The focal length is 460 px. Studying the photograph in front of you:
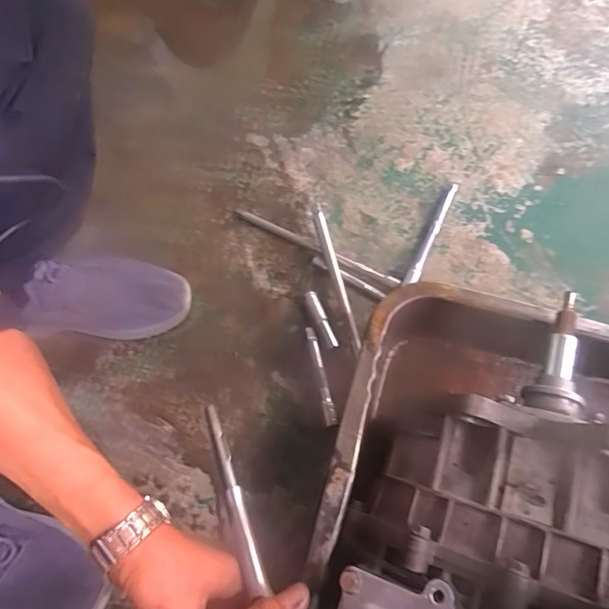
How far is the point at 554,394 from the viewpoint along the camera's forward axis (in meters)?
0.40

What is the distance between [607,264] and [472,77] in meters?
0.36

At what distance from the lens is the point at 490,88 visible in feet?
2.38

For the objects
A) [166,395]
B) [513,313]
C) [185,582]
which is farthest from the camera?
[166,395]

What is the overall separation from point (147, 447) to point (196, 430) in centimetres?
5.9

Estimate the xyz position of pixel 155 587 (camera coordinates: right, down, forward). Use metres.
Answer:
(-0.096, 0.182, 0.293)

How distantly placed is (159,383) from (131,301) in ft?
0.34

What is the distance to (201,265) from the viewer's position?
63.2 cm

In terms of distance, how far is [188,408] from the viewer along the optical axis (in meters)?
0.55

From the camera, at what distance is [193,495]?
0.52m

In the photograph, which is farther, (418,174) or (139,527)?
(418,174)

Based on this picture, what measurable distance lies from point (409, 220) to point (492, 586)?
0.46m

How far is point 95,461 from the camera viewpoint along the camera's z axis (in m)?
0.32

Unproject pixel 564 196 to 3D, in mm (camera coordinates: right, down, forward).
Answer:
(366, -151, 639)

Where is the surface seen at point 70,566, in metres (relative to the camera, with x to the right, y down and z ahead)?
(-0.233, 0.261, 0.458)

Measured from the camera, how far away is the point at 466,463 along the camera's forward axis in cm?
36.9

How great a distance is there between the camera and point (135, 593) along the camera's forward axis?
0.29 meters

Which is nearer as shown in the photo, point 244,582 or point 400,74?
point 244,582

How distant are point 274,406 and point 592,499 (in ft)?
1.10

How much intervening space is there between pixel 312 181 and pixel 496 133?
0.943ft

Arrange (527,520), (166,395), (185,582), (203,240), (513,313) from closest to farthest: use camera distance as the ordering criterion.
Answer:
(185,582)
(527,520)
(513,313)
(166,395)
(203,240)

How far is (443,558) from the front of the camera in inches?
13.15

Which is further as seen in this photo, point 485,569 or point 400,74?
point 400,74
